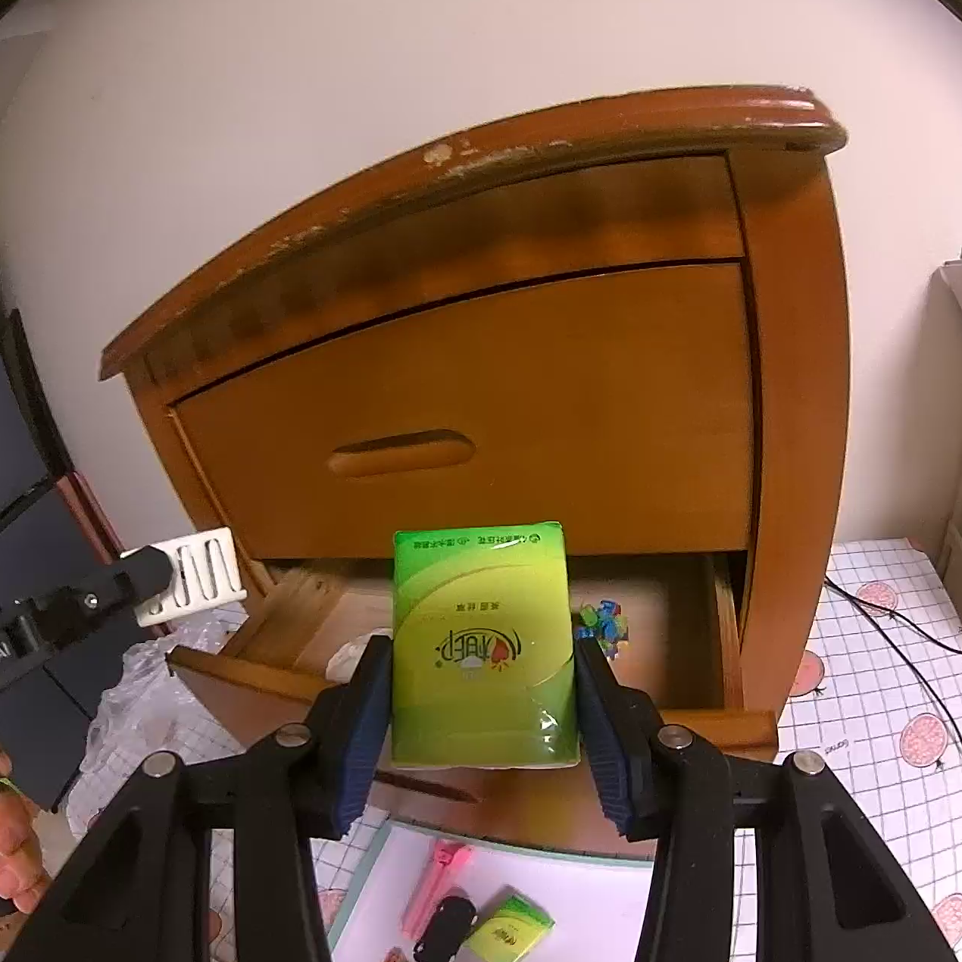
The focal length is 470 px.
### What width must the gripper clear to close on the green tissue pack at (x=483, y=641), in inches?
About 1.7 inches, judging by the image.

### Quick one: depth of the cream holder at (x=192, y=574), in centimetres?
Depth: 16.6 centimetres.

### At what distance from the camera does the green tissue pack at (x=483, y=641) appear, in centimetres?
It's roughly 10.8 centimetres from the lens.

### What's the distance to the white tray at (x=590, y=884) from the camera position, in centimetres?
I'd estimate 30.2 centimetres.

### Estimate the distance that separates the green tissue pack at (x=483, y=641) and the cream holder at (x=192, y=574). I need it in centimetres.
My estimate is 13.3 centimetres.

